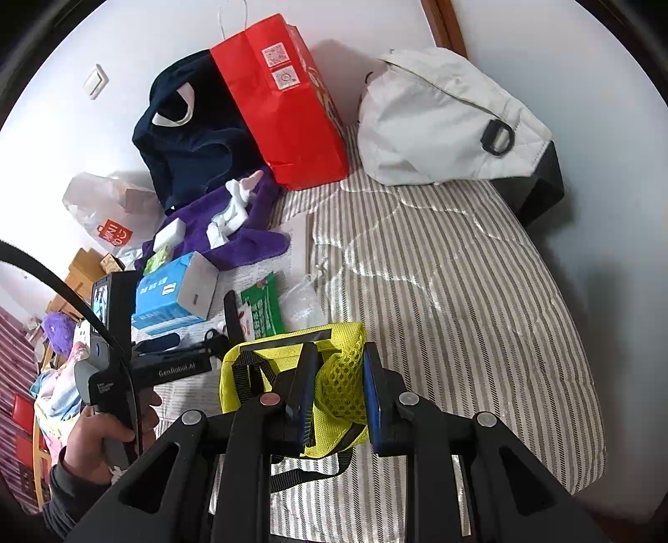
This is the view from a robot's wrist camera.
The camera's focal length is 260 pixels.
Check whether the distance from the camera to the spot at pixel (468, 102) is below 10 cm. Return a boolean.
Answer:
false
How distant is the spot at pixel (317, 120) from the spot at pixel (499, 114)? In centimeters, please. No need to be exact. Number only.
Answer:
23
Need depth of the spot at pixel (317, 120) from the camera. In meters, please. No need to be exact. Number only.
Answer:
0.29
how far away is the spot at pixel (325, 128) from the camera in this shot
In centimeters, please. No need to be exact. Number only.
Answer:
31
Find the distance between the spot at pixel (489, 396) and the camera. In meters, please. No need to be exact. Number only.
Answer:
0.15
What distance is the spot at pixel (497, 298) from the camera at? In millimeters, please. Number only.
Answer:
193
